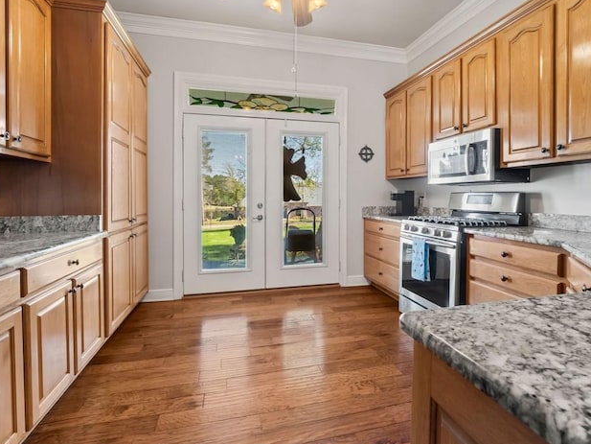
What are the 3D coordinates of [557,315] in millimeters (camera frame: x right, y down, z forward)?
(510, 180, 631)

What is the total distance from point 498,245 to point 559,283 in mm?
440

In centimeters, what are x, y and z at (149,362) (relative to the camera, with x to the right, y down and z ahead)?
(-99, 95, 224)

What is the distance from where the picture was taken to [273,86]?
3.74m

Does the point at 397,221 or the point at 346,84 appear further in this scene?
the point at 346,84

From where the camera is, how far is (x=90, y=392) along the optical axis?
6.23ft

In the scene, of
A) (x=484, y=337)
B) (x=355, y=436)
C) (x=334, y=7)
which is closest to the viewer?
(x=484, y=337)

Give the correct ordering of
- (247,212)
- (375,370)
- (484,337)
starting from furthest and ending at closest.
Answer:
1. (247,212)
2. (375,370)
3. (484,337)

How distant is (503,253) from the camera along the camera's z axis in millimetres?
2083

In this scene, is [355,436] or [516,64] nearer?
[355,436]

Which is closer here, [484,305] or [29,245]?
[484,305]

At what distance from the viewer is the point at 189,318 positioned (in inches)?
119

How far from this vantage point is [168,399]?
183 cm

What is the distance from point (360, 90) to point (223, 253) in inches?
101

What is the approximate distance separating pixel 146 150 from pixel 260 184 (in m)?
1.23

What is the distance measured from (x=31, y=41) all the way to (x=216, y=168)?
1.90m

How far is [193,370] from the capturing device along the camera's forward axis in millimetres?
2141

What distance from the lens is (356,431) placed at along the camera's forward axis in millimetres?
1580

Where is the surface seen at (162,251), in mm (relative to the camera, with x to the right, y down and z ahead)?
(-1429, 317, 3539)

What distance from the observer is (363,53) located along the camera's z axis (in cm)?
397

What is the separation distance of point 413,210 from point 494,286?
1.82m

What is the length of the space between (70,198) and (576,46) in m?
3.31

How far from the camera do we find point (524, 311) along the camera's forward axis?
0.65 meters
